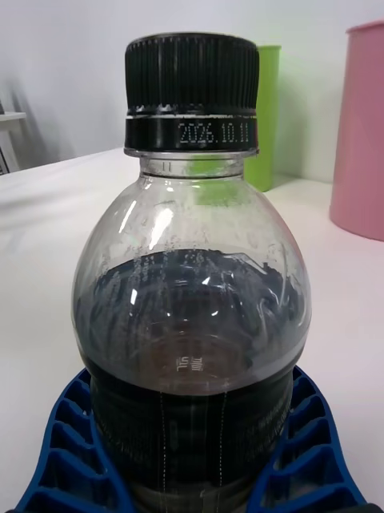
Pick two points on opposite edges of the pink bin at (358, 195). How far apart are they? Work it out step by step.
Real size ≈ 22.2 cm
Opposite edges: (356, 27), (356, 233)
Apparent size = 233 − 27 = 206 px
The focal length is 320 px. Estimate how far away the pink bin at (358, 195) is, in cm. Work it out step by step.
Depth = focal length × real size ÷ apparent size = 320 × 22.2 ÷ 206 = 34.5 cm
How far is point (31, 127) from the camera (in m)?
1.707
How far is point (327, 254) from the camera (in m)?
0.366
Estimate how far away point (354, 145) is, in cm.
35.8
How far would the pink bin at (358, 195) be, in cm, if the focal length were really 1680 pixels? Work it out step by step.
Depth = focal length × real size ÷ apparent size = 1680 × 22.2 ÷ 206 = 181.0 cm
